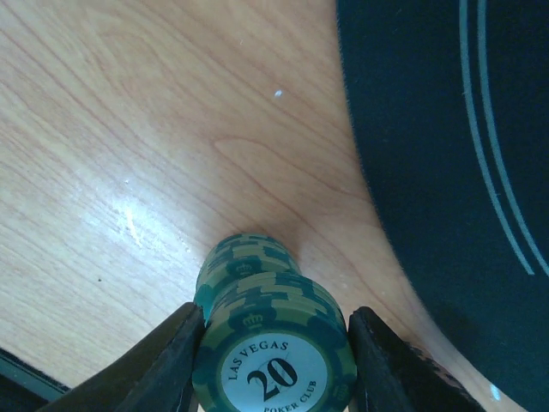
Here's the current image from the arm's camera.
### the point at (246, 379) vs the point at (533, 217), which is further away
The point at (533, 217).

### I'm checking: the black mat near (446, 129) further than 20 centimeters from the camera? (yes/no)
No.

### Under 8 centimeters from the camera, the point at (30, 369)? (yes/no)
No.

### How far does the point at (89, 112) lie from the point of view of this shot, in centimeters? No need to be exact.
12 centimeters.

### Find the depth of the point at (210, 243). Answer in centimeters. No need to be exact.
14 centimeters.

### Give me the depth of the point at (83, 185). Answer in centimeters. No need to be exact.
13 centimeters.

